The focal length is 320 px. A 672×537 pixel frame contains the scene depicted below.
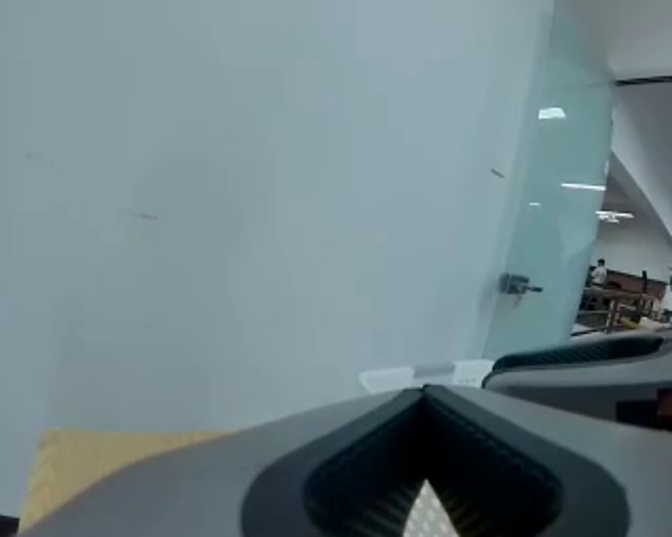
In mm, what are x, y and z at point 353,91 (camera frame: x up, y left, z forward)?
(460, -30, 766)

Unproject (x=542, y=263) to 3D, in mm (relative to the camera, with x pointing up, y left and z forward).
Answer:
(6, -891, 1203)

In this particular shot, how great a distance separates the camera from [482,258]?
1.134 meters

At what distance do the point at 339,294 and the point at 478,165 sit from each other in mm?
664

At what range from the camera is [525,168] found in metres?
1.069

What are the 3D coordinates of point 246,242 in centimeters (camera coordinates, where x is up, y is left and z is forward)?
(6.0, 21.3, 76.8)

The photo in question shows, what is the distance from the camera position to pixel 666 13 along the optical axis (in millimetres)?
857

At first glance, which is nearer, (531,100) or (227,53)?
(227,53)

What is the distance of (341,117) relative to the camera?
0.774 metres

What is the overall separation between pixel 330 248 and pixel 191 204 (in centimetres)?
35.6

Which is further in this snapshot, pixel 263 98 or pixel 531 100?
pixel 531 100

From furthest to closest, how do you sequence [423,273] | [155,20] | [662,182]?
[662,182] > [423,273] > [155,20]

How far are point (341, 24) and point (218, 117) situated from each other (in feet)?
1.297

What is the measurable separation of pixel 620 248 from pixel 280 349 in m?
3.862

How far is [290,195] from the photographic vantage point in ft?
2.561

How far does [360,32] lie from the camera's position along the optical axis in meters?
0.722

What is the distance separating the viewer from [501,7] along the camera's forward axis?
86.3 cm

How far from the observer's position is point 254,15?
62.1cm

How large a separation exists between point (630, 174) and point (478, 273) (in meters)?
2.099

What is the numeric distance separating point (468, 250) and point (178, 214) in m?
0.915

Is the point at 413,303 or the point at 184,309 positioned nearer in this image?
the point at 184,309

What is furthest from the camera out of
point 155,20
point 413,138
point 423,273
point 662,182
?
point 662,182

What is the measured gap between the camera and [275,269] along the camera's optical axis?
813 mm
